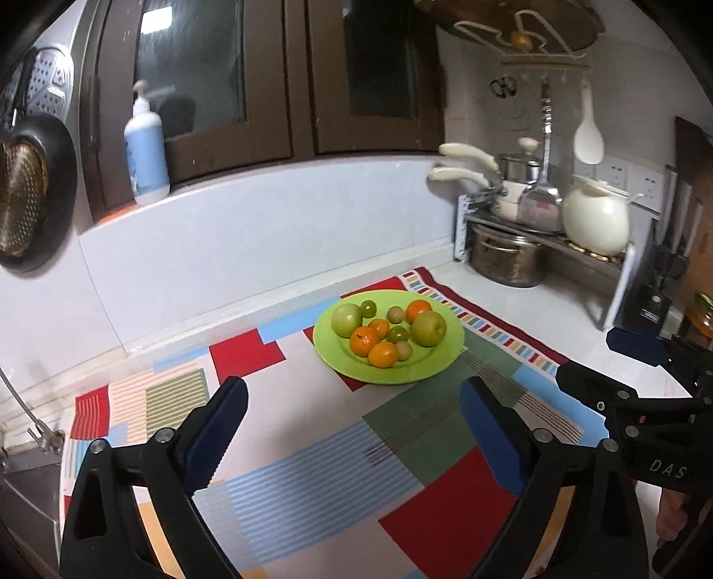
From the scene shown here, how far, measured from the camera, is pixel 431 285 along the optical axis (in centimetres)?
53.0

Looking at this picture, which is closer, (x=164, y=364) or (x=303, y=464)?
(x=303, y=464)

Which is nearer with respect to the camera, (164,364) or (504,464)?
(504,464)

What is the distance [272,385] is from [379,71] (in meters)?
0.622

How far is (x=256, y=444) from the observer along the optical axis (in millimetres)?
260

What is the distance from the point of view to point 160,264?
320 millimetres

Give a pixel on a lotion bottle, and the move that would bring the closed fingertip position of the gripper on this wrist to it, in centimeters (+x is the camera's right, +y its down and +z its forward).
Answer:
[145, 152], offset (-27.8, -23.6, 11.5)

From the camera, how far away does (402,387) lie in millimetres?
324

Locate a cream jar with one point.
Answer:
[595, 218]

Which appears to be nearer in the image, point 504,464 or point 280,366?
point 504,464

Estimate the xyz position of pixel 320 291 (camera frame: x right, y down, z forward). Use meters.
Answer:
(-0.057, -0.018, 0.474)

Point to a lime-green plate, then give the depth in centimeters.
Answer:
(450,352), 34.6 centimeters

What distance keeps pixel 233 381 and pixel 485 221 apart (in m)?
0.566

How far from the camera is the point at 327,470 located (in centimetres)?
23.3

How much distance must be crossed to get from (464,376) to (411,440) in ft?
0.393

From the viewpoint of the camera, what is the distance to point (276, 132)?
0.388 metres

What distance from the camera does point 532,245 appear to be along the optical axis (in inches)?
17.82

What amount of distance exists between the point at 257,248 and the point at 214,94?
283mm

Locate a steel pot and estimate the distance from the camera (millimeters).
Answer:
(508, 258), 493 millimeters

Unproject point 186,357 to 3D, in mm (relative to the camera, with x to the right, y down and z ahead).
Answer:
(-263, 88, 369)

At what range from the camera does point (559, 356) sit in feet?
1.083

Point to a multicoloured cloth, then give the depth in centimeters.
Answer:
(312, 468), 23.6 centimeters
